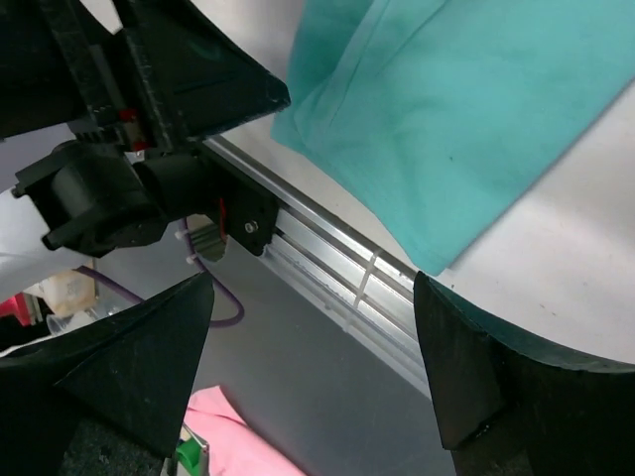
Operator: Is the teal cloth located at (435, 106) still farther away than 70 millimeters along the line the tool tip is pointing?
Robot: yep
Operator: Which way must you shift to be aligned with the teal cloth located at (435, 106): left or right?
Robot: right
